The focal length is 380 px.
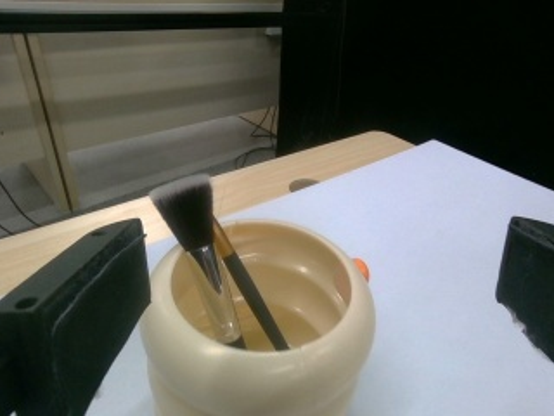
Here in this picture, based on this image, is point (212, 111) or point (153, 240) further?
point (212, 111)

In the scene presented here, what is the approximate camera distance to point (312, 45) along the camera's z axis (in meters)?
1.281

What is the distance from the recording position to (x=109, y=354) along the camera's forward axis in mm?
76

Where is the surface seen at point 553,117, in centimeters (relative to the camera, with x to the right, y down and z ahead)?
(60.2, -19.8, 79.9)

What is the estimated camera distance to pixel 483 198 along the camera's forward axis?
440 millimetres

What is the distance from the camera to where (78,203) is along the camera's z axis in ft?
4.704

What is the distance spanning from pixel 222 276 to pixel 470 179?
0.412 metres

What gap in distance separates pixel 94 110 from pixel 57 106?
4.44 inches

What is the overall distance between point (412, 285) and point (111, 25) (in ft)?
2.884

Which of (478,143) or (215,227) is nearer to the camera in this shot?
(215,227)

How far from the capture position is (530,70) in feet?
2.670

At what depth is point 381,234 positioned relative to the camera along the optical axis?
362 millimetres

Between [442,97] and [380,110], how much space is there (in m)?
0.254

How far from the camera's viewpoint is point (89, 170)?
4.978ft

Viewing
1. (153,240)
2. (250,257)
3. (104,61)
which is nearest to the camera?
(250,257)

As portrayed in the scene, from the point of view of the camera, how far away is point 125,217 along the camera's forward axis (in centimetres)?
38.3

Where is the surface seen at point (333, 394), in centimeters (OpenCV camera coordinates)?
(2.2, 7.4, 14.7)
